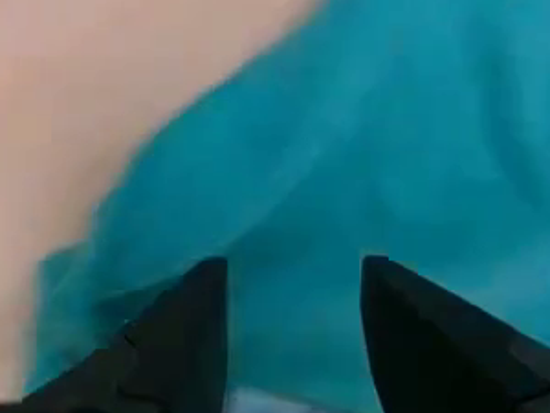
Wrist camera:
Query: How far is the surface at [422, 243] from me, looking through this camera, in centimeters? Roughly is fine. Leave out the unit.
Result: 16
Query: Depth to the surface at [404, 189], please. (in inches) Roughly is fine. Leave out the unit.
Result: 6
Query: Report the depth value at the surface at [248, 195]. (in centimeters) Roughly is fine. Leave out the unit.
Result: 15
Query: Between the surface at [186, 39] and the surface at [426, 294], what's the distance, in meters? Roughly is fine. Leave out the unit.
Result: 0.09
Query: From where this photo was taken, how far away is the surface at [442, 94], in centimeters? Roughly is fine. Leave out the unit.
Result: 16
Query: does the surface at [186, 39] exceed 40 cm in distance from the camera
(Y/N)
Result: N
